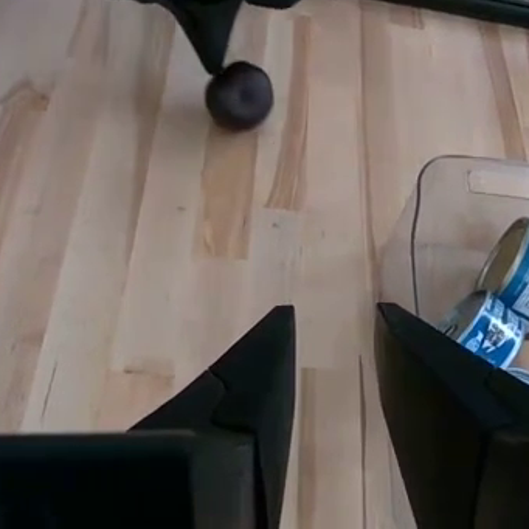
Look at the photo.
Can you tell how far the dark round fruit at (239, 89) is from the camera?
a) 0.25 m
b) 0.16 m
c) 0.41 m
d) 0.10 m
c
Before I do anything, I need to know how wide the dark round fruit at (239, 89) is.
a) 0.10 m
b) 0.06 m
b
